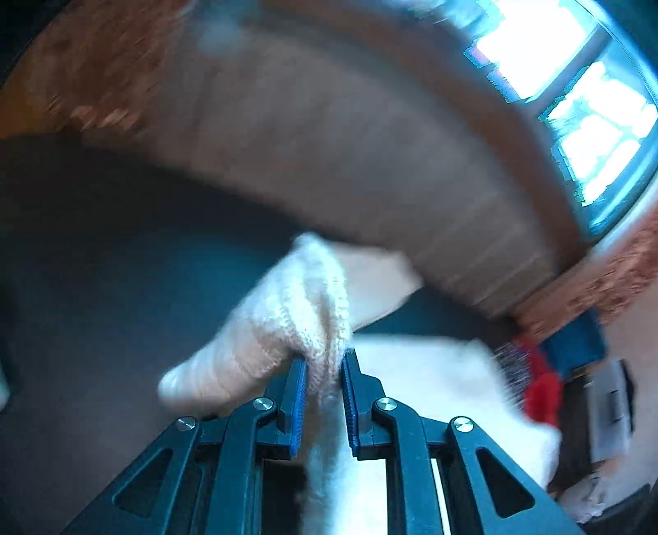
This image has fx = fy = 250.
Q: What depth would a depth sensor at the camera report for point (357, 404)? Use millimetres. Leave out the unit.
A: 78
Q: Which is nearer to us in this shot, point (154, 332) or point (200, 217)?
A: point (154, 332)
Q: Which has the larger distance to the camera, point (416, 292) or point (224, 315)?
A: point (416, 292)
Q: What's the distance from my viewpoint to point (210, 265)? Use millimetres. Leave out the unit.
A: 311
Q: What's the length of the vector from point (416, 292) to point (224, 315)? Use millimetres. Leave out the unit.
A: 406
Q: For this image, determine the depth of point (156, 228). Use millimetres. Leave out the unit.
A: 293
